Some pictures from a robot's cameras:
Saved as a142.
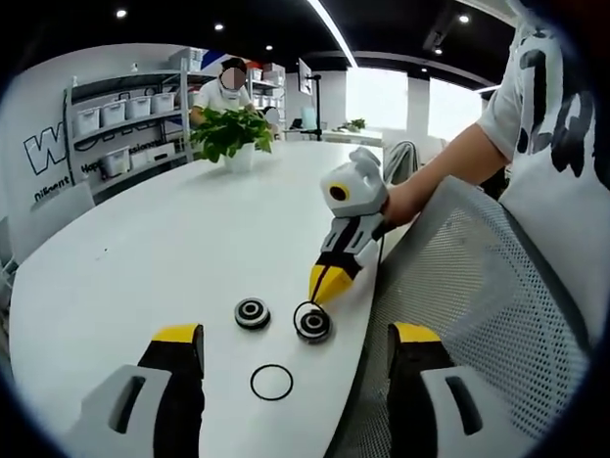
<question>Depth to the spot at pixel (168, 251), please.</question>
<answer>Seen from the camera, the spot at pixel (168, 251) lies at a depth of 35.7 centimeters.</answer>
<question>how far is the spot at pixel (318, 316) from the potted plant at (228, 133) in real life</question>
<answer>distance from the potted plant at (228, 133) to the spot at pixel (318, 316) is roughly 77.9 centimeters</answer>
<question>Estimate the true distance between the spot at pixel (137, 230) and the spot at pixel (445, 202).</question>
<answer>The spot at pixel (445, 202) lies at a distance from the spot at pixel (137, 230) of about 67.8 centimeters.</answer>
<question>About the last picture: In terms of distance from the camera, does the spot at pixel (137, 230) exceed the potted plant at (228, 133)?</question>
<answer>Nope.</answer>
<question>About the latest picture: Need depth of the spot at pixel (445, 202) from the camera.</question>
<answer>The z-distance from the camera to the spot at pixel (445, 202) is 23.7 centimeters.</answer>
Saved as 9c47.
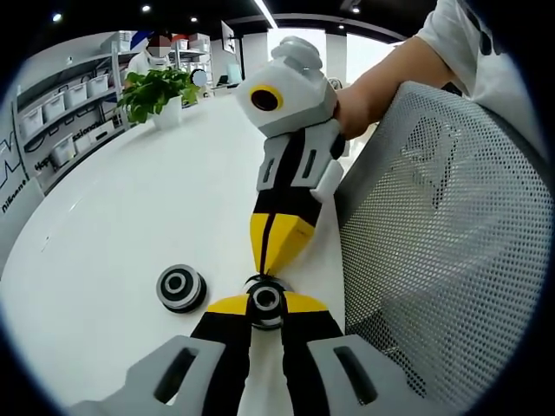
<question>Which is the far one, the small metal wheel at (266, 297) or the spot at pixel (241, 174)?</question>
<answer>Of the pair the small metal wheel at (266, 297) and the spot at pixel (241, 174), the one farther out is the spot at pixel (241, 174).</answer>
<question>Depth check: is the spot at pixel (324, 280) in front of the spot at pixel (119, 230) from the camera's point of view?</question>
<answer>Yep.</answer>
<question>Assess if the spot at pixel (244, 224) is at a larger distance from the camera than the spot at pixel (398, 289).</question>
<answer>Yep.</answer>
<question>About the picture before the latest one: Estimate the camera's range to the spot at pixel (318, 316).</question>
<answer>From the lens, the spot at pixel (318, 316) is about 22.8 centimeters away.</answer>
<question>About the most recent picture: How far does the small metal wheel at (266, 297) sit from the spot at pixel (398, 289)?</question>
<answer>The direct distance between the spot at pixel (398, 289) and the small metal wheel at (266, 297) works out to 11.7 centimeters.</answer>
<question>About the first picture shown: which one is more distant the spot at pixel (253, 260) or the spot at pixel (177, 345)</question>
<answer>Comparing the spot at pixel (177, 345) and the spot at pixel (253, 260), the more distant object is the spot at pixel (253, 260).</answer>
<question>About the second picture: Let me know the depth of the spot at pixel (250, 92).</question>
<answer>The spot at pixel (250, 92) appears at a camera distance of 12.4 centimeters.</answer>
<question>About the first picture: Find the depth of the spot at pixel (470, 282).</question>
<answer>Relative to the camera, the spot at pixel (470, 282) sits at a depth of 15.5 centimeters.</answer>
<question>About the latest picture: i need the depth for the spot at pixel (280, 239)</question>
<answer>The camera is separated from the spot at pixel (280, 239) by 12.6 centimeters.</answer>
